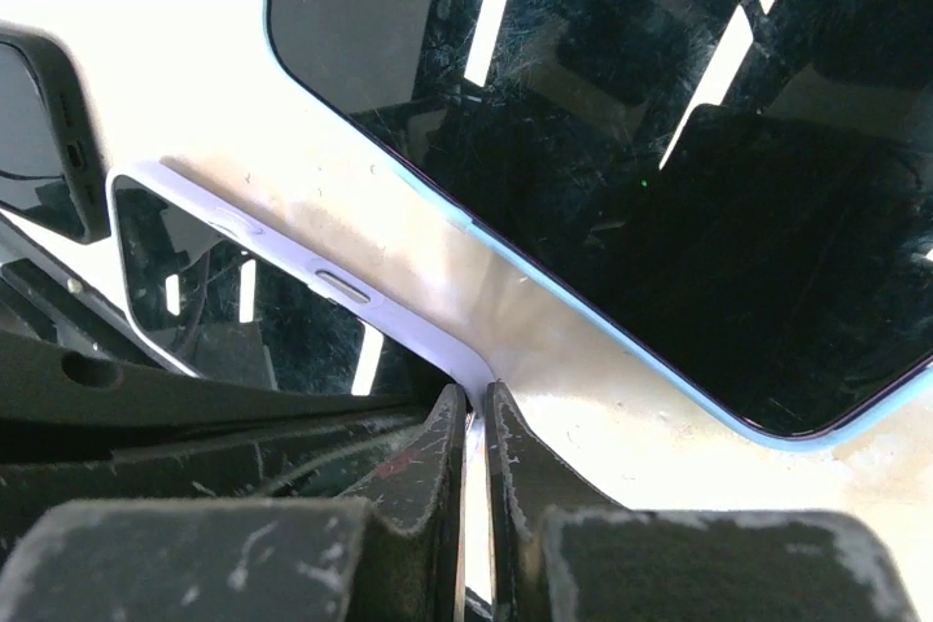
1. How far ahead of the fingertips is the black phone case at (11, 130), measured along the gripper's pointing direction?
11.3 cm.
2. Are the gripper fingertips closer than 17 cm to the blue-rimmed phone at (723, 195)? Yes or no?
Yes.
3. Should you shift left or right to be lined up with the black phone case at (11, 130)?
Left.
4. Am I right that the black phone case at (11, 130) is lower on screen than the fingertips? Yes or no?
No.
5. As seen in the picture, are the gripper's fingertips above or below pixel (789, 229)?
Below.
